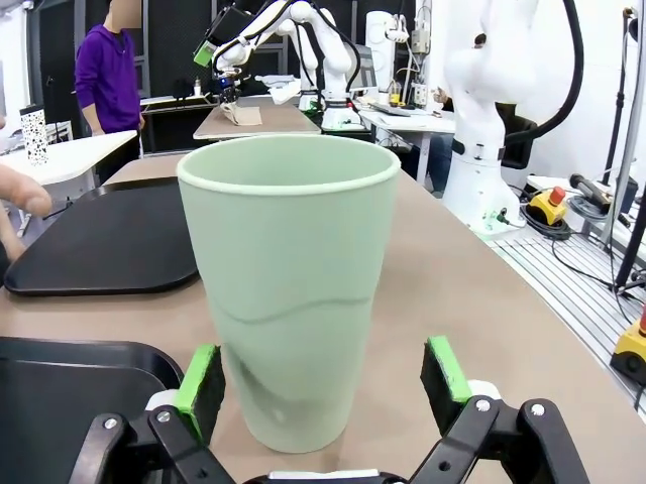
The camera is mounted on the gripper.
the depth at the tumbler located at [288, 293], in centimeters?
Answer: 11.9 cm
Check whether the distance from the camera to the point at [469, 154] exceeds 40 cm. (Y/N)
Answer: Y
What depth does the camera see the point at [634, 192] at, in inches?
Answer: 31.0 in
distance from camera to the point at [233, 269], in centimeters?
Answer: 11.6 cm
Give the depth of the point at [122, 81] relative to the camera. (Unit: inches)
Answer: 65.5 in
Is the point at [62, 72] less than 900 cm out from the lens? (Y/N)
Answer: Y
